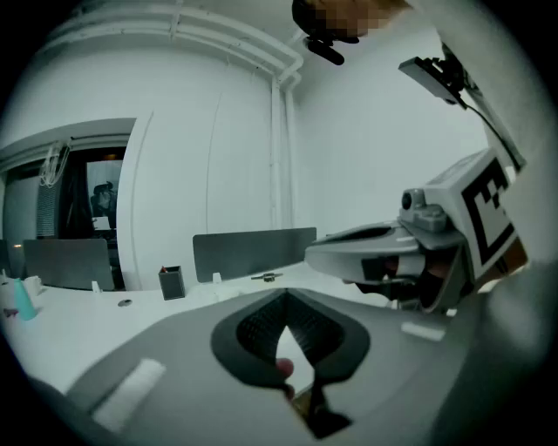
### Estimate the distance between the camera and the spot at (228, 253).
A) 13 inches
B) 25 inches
B

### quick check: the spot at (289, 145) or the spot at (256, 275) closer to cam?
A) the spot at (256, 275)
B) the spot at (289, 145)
A

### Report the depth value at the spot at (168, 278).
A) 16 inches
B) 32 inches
A

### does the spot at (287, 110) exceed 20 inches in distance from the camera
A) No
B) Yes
B

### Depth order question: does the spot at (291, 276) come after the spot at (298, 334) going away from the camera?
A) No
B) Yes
B

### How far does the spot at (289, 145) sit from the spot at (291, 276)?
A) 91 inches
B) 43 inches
B

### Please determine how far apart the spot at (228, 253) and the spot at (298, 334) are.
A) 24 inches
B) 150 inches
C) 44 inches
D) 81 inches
A

